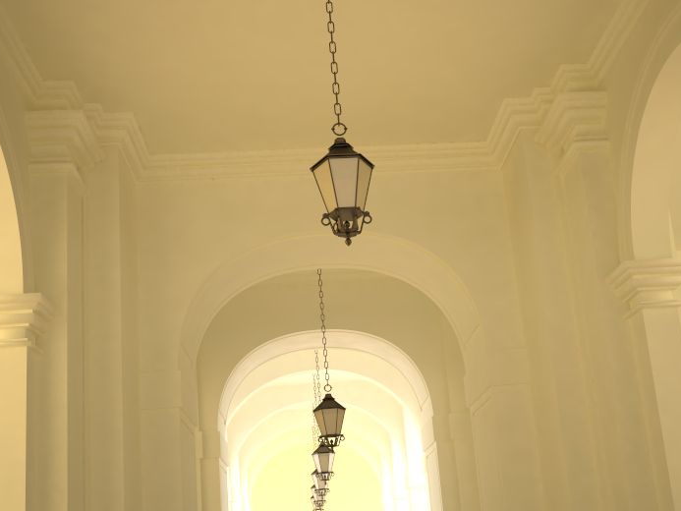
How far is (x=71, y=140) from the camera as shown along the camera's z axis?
880 centimetres

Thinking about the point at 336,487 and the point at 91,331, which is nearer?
the point at 91,331

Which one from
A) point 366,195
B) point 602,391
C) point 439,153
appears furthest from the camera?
point 439,153

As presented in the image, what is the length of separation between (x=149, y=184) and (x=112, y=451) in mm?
3492

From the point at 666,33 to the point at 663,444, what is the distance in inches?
141

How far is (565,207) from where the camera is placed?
9.38m

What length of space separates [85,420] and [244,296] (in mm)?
6573

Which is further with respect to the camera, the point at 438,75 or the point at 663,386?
the point at 438,75

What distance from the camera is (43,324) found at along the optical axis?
7995mm

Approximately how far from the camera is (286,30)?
841 cm

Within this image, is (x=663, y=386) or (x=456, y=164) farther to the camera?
(x=456, y=164)

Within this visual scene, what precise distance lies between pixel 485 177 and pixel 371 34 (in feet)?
9.65

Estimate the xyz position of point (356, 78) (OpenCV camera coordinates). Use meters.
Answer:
(0.17, -1.83, 9.24)

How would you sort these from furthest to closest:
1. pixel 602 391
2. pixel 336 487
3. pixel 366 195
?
1. pixel 336 487
2. pixel 602 391
3. pixel 366 195

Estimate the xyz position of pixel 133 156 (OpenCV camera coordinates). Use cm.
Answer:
(-234, -110, 1005)

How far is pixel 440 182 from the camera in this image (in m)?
10.8

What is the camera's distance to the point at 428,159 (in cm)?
1074

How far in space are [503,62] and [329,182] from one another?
3.37 m

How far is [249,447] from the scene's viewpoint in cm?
2662

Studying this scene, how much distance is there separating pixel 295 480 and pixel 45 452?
28603mm

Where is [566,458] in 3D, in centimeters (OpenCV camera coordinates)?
(233, 208, 862)

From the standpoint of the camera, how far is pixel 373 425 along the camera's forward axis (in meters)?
27.0

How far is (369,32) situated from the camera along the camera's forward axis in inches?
335
